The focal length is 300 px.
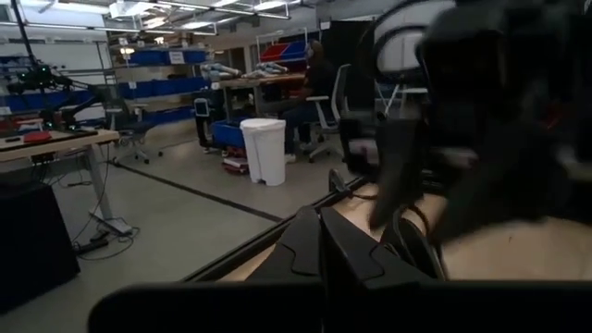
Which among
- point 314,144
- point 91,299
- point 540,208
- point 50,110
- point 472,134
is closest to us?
point 540,208

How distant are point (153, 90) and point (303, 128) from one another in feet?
9.087

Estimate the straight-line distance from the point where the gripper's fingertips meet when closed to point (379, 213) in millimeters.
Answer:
62

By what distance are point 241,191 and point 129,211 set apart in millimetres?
1007

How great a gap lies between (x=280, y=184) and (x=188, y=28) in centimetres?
425.6

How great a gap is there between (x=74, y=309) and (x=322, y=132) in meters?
3.044

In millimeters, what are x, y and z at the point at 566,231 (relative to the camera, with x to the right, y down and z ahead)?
(421, 99, 465)

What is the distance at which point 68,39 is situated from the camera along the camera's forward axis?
4.762 metres

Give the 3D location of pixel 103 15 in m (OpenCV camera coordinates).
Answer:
(-3.417, -2.696, 5.195)

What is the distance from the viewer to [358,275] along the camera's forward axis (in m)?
0.065

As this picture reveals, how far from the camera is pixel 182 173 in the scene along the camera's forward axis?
360.9 cm

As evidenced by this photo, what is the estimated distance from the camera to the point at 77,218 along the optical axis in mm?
2493

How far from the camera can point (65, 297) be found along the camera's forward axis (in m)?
1.594

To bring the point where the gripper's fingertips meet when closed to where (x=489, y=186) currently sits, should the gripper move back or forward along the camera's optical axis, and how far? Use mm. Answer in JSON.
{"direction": "forward", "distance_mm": 46}

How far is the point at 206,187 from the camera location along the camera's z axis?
10.168 ft

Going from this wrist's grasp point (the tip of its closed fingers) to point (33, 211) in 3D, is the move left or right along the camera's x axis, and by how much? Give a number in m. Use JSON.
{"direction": "left", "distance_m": 1.381}

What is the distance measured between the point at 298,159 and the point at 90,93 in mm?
2289

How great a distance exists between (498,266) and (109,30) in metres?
6.429

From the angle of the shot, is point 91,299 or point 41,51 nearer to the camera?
point 91,299

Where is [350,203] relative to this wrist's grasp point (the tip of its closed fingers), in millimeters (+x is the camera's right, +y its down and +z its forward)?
(98, 53, 510)

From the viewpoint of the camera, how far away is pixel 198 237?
2.138 meters

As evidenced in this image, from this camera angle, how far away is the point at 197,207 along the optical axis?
2628mm

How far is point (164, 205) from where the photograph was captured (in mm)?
2725

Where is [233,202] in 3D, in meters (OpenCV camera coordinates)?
(-0.581, 0.299, 2.704)

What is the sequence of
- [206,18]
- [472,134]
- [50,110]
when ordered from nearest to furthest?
[472,134], [50,110], [206,18]

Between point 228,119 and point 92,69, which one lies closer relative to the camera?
point 228,119
